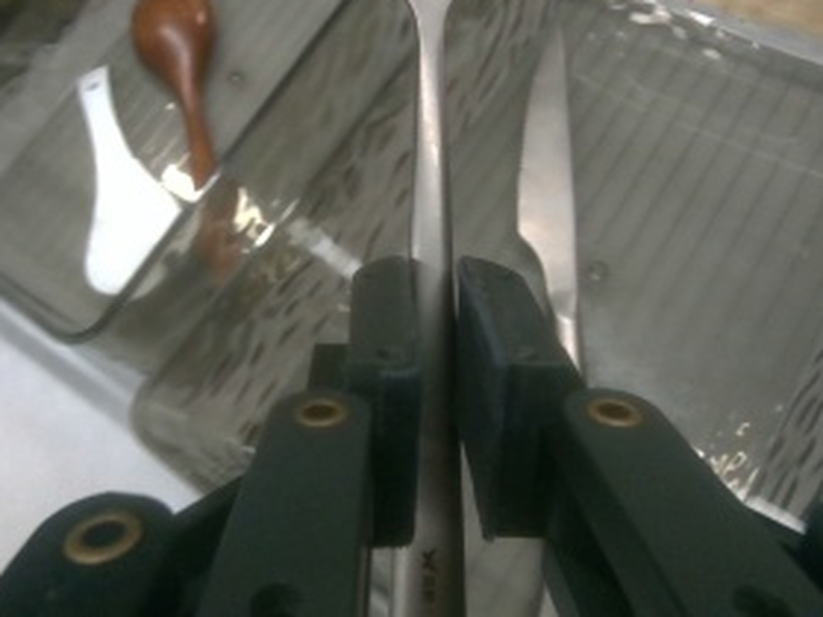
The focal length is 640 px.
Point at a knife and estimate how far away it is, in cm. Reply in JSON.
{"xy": [548, 174], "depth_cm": 25.2}
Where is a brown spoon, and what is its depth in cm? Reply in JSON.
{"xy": [174, 22], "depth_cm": 29.5}
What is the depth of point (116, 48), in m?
0.314
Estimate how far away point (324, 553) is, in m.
0.051
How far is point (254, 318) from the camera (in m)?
0.190
